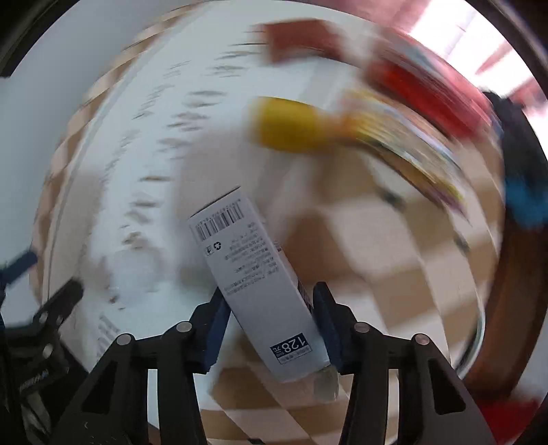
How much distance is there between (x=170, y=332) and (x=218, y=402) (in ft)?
0.374

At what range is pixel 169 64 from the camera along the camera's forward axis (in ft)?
0.515

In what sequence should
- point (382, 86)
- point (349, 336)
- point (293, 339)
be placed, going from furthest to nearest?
point (382, 86), point (293, 339), point (349, 336)

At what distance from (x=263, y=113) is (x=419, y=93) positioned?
119 mm

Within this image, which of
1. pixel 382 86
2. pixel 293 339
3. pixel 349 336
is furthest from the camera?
pixel 382 86

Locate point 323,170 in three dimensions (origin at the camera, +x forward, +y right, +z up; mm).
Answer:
(136, 35, 42)

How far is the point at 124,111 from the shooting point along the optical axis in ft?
0.512

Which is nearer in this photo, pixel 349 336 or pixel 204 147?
pixel 349 336

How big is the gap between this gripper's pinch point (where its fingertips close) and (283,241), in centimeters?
3.2

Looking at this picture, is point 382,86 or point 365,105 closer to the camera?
point 365,105

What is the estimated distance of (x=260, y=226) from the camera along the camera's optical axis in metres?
0.102

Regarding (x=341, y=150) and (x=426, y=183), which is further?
(x=341, y=150)

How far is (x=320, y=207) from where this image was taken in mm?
134

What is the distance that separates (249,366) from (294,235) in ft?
0.323

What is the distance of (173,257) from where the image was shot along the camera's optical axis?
13.9cm

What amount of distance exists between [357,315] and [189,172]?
15.6 centimetres

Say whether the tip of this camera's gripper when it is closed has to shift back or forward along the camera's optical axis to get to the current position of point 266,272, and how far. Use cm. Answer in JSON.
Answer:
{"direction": "back", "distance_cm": 2.9}

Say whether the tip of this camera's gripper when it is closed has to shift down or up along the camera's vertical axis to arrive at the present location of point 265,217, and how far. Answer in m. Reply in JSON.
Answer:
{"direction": "up", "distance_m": 0.047}

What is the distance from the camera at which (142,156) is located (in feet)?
0.486

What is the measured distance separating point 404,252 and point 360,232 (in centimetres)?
3.8

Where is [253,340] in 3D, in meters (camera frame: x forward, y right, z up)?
(0.098, -0.009, -0.055)

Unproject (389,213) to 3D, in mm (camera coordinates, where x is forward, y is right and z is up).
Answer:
(130, 81, 13)

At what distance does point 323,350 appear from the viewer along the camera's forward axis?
9.5 centimetres

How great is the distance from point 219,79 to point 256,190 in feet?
0.379

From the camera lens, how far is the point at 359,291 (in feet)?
0.421

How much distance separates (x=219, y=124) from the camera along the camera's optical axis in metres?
0.144

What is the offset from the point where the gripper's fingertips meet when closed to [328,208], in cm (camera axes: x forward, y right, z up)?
(0.5, 3.6, 5.3)
